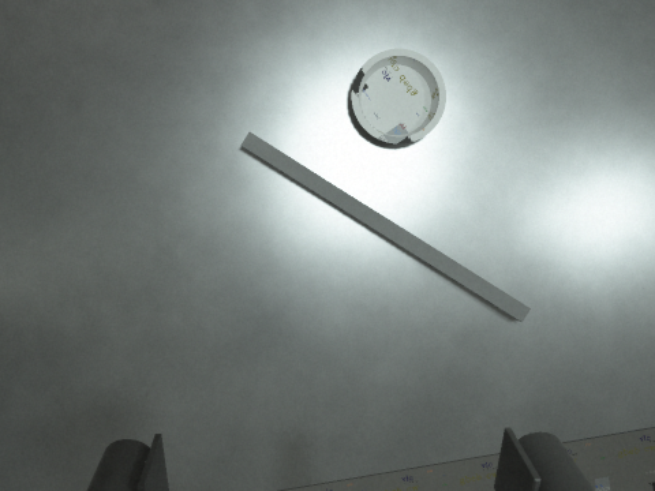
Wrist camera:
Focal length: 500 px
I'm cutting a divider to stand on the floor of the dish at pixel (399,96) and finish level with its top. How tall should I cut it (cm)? 0.9
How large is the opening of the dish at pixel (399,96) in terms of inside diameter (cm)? 5.7
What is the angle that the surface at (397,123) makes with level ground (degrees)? 0
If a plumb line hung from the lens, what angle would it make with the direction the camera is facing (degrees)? 5
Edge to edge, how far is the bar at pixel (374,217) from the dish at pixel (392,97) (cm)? 4.3
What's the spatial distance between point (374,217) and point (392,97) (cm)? 8.8
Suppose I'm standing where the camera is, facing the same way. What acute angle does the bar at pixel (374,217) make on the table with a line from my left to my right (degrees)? 32
